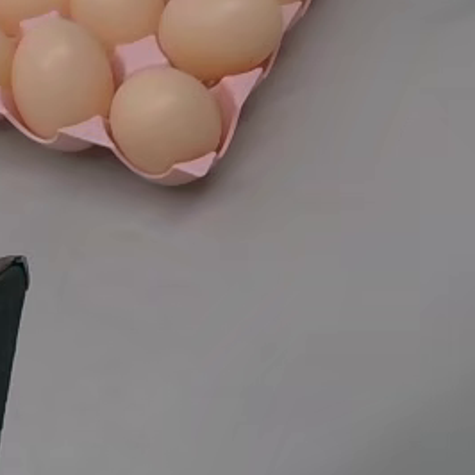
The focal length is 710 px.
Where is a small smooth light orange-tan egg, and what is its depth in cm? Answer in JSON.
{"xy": [165, 122], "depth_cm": 24.4}
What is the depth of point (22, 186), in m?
0.269
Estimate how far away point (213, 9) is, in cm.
26.1
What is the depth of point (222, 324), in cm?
22.7
